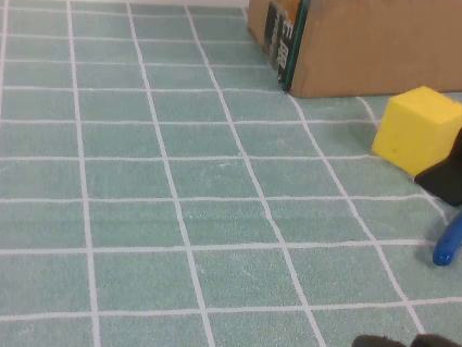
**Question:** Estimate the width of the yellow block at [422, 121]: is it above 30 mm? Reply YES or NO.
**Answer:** YES

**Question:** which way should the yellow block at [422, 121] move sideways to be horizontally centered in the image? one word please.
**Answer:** Left

